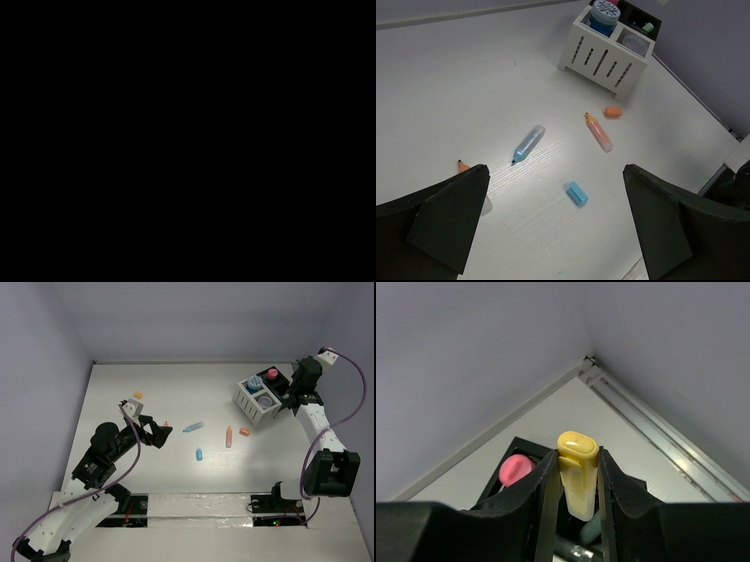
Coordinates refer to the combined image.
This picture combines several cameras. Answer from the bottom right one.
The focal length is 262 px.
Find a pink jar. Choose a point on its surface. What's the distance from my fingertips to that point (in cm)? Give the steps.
Where the fingertips would meet: pixel (579, 456), depth ≈ 14.9 cm
Pink jar: pixel (514, 468), depth ≈ 30.7 cm
Forward = object depth - fingertip depth = 30.7 - 14.9 = 15.8 cm
Right of the fingertips ≈ -8.2 cm
Down from the fingertips ≈ 3.5 cm
Straight-line distance = √(forward² + right² + down²) = √(15.8² + (-8.2)² + 3.5²) = 18.1 cm
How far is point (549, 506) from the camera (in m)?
0.105
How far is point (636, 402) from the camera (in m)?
0.511
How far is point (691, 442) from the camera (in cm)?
44.3
